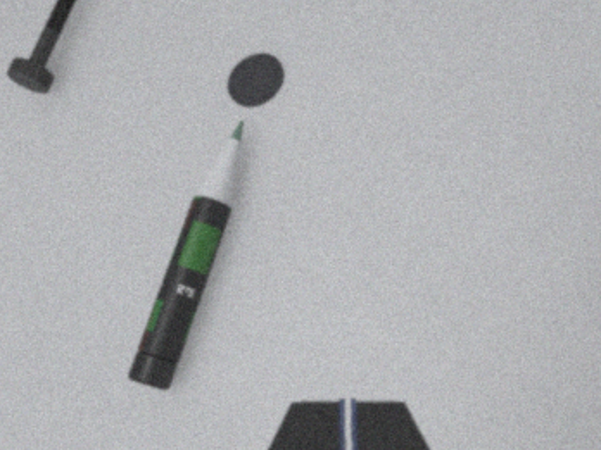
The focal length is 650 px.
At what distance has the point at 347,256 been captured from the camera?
22.9 cm

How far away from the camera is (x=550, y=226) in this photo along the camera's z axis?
0.21m

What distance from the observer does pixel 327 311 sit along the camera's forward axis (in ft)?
0.73

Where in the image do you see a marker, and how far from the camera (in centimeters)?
(187, 275), 23.2 centimeters

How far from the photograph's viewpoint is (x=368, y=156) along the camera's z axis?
240 mm

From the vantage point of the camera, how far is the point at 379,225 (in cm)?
22.9

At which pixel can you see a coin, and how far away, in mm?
(256, 80), 269 mm

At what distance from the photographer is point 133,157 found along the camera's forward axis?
279 mm

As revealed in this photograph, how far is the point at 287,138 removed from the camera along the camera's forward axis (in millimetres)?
256

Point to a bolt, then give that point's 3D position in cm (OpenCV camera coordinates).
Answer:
[47,43], at (-11.8, -8.5, 30.6)

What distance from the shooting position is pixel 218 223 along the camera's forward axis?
0.24m
